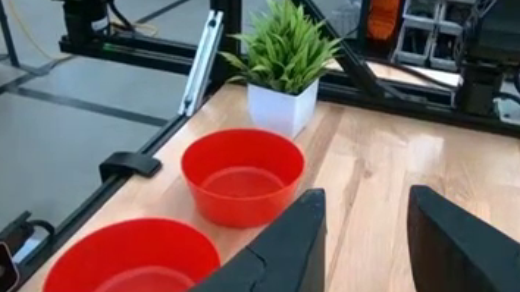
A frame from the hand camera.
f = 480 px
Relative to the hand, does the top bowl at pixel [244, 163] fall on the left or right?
left
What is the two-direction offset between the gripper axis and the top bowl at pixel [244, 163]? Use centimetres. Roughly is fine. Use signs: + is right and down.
[-9, 17]
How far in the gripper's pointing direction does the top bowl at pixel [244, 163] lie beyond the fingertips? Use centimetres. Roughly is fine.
38
